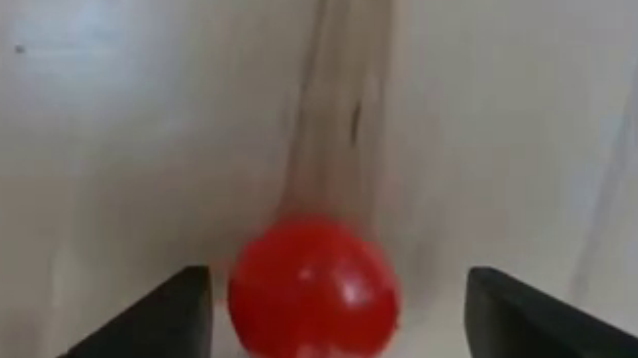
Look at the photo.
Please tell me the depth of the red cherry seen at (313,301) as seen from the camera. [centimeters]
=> ~9.6 centimeters.
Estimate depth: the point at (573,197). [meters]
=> ~0.117 meters.
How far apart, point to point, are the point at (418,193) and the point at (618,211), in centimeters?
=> ~3.6 centimeters.
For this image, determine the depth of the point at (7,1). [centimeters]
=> ~10.1 centimeters.
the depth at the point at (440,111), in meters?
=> ~0.112 meters.
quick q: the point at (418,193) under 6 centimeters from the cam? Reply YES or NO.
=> NO.
